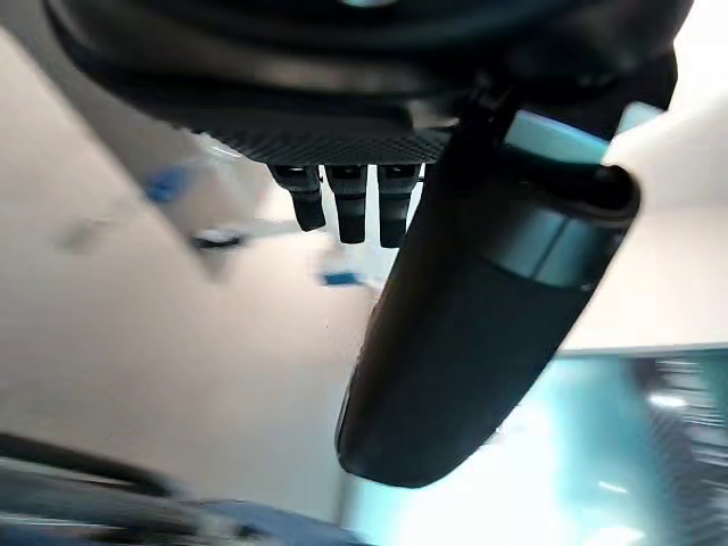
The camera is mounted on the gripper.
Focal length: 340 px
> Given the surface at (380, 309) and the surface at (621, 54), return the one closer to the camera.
surface at (621, 54)
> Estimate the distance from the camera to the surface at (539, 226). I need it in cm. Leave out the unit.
4.7
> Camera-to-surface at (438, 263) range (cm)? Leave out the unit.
5.5
